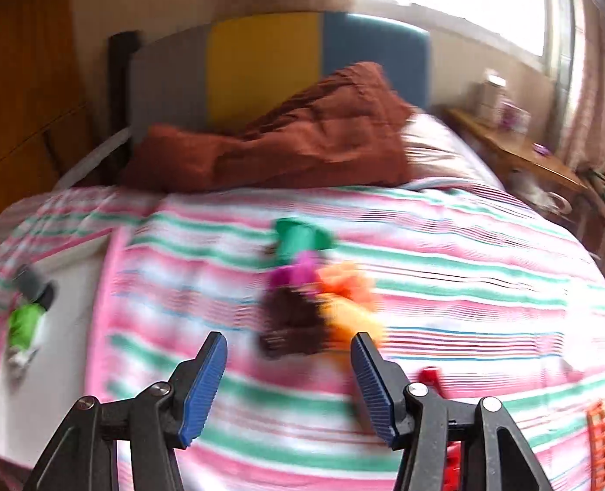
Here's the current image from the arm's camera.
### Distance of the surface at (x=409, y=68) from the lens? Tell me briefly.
687 millimetres from the camera.

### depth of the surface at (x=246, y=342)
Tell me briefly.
Its depth is about 219 millimetres.

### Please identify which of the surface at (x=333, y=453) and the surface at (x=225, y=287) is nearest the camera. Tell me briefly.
The surface at (x=333, y=453) is closer to the camera.

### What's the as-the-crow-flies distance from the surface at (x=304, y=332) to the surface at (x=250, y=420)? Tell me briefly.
It's about 83 millimetres.

